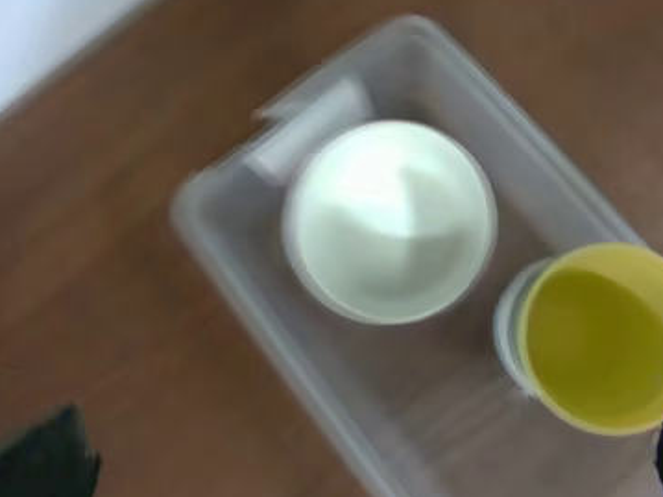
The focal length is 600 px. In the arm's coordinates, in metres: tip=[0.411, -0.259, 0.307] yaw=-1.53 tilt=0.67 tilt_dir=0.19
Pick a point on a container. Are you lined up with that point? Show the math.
Container: at (488, 479)
Where the gripper would land if lowered straight down: (434, 368)
Offset right in the picture ~ 0.035 m
Offset up in the picture ~ -0.070 m
Picture right, in the arm's axes = (cos(yaw), sin(yaw)) = (cos(-1.53), sin(-1.53)) = (0.041, -0.999)
Picture up, in the arm's axes = (-sin(yaw), cos(yaw)) = (0.999, 0.041)
Move = offset right * picture right + offset up * picture up = 0.035 * (0.041, -0.999) + (-0.070) * (0.999, 0.041) = (-0.068, -0.038) m
New position = tip + move = (0.411, -0.259) + (-0.068, -0.038) = (0.343, -0.297) m
Distance to move = sqrt((-0.068)**2 + (-0.038)**2) = 0.078 m
Lined up (within 0.02 m)? 0.078 >= 0.02, so no
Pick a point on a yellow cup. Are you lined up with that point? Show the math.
Yellow cup: at (612, 324)
Where the gripper would land if lowered straight down: (434, 368)
Offset right in the picture ~ 0.086 m
Offset up in the picture ~ 0.025 m
Picture right, in the arm's axes = (cos(yaw), sin(yaw)) = (cos(-1.53), sin(-1.53)) = (0.041, -0.999)
Picture up, in the arm's axes = (-sin(yaw), cos(yaw)) = (0.999, 0.041)
Move = offset right * picture right + offset up * picture up = 0.086 * (0.041, -0.999) + 0.025 * (0.999, 0.041) = (0.029, -0.085) m
New position = tip + move = (0.411, -0.259) + (0.029, -0.085) = (0.440, -0.344) m
Distance to move = sqrt(0.029**2 + (-0.085)**2) = 0.090 m
Lined up (within 0.02 m)? 0.090 >= 0.02, so no
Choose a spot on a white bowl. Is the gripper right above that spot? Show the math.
White bowl: at (390, 202)
Where the gripper would land if lowered straight down: (434, 368)
Offset right in the picture ~ -0.025 m
Offset up in the picture ~ 0.103 m
Picture right, in the arm's axes = (cos(yaw), sin(yaw)) = (cos(-1.53), sin(-1.53)) = (0.041, -0.999)
Picture up, in the arm's axes = (-sin(yaw), cos(yaw)) = (0.999, 0.041)
Move = offset right * picture right + offset up * picture up = -0.025 * (0.041, -0.999) + 0.103 * (0.999, 0.041) = (0.102, 0.029) m
New position = tip + move = (0.411, -0.259) + (0.102, 0.029) = (0.513, -0.230) m
Distance to move = sqrt(0.102**2 + 0.029**2) = 0.106 m
Lined up (within 0.02 m)? 0.106 >= 0.02, so no
